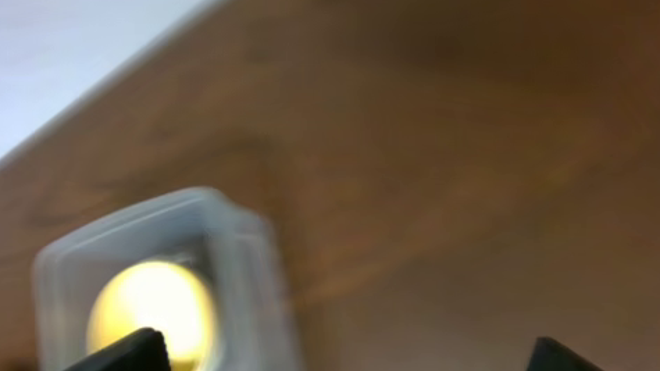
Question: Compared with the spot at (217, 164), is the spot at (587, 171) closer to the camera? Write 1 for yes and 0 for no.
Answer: 1

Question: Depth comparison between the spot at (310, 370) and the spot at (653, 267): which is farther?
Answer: The spot at (310, 370).

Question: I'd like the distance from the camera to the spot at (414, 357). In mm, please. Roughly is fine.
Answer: Approx. 355 millimeters.

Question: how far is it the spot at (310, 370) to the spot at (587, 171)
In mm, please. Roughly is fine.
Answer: Approx. 277 millimeters.

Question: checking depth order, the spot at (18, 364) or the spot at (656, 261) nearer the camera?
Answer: The spot at (656, 261).

